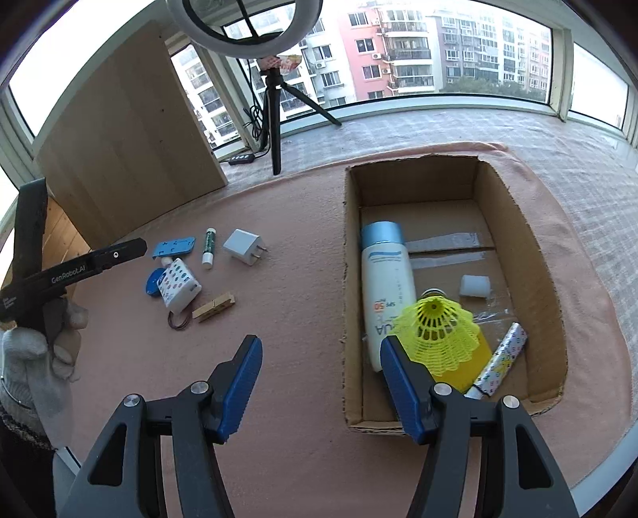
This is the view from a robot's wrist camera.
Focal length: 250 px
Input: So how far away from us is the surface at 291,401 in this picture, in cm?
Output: Somewhere near 20.7 cm.
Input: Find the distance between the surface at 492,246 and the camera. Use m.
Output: The depth is 0.222 m.
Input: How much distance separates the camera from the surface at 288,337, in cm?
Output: Somewhere near 24.3 cm.
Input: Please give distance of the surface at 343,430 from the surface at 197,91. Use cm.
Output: Around 70.5 cm.
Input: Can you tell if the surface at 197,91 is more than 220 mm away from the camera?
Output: yes
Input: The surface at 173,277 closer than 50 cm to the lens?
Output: yes
